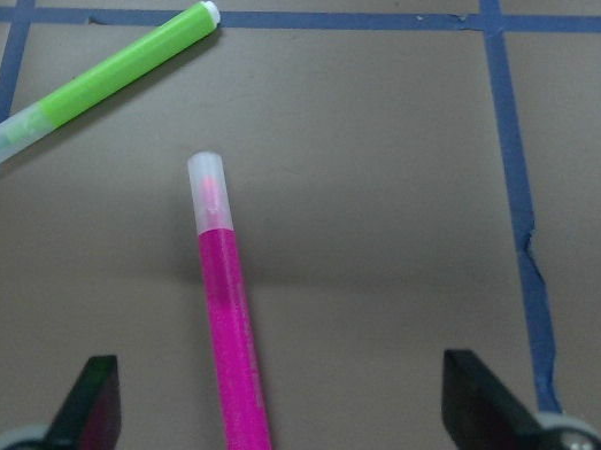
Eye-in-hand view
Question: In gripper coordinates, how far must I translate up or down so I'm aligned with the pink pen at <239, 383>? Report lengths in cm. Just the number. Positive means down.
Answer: 2.4

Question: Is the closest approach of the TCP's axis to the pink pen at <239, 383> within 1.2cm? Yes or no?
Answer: no

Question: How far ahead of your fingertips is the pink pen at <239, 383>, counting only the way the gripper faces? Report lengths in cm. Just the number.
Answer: 3.6

